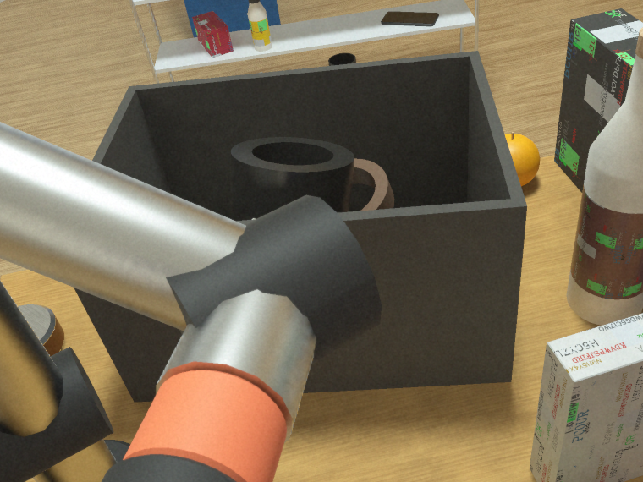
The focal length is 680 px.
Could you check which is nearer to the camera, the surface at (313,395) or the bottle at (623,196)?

the bottle at (623,196)

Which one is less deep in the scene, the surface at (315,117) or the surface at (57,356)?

the surface at (57,356)

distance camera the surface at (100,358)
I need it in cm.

74.7 centimeters

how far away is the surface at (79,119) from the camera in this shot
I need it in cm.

245.5 centimeters

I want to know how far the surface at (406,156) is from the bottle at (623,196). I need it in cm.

26.6 centimeters

